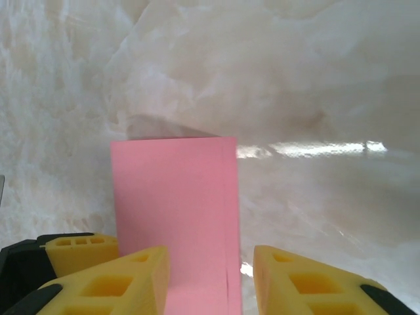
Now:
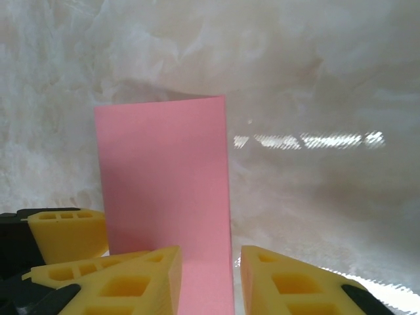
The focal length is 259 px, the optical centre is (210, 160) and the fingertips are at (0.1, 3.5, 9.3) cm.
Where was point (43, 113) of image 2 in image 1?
[58, 137]
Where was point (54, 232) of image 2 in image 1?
[69, 259]
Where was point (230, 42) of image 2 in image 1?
[241, 91]
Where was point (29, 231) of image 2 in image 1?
[47, 257]
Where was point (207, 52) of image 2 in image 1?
[220, 97]
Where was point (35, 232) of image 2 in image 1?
[52, 259]
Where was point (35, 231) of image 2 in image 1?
[52, 257]
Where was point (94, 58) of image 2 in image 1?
[110, 90]
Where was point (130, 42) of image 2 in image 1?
[147, 81]
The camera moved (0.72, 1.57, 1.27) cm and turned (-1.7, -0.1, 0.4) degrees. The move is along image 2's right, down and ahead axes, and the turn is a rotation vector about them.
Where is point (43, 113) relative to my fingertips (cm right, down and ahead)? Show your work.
Match in image 1: (58, 137)
Lens distortion: small, but there's too little parallax to triangulate reliably
Estimated depth ≈ 25.6 cm
Right of the camera ≈ -16.7 cm
Down from the camera ≈ -4.7 cm
Offset = (right, down, depth) - fingertips = (-16.7, -4.7, 25.6) - (0.1, 3.5, 9.3) = (-16.8, -8.2, 16.3) cm
Between the fingers? no
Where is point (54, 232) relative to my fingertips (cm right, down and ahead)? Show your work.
Match in image 1: (69, 259)
Lens distortion: small
With the camera's turn undone = (69, 259) rotated by (1.7, 0.1, -0.4) degrees = (72, 251)
Parallax in y = 251 - 232 = 19 px
Pixels from centre = 251 - 160 = 91 px
Depth = (focal length × move down - pixels from centre × move ahead) / parallax = (259 × 1.57 - 91 × 1.27) / 19 = (406.63 - 115.57) / 19 = 291.06 / 19 = 15.3 cm
Right of the camera = (x - centre x) × depth / focal length = (54 - 210) × 15.3 / 259 = -9.2 cm
Down from the camera = (y - centre y) × depth / focal length = (232 - 160) × 15.3 / 259 = 4.3 cm
Offset = (right, down, depth) - fingertips = (-9.2, 4.3, 15.3) - (0.1, 3.5, 9.3) = (-9.3, 0.8, 6.0) cm
Between the fingers? no
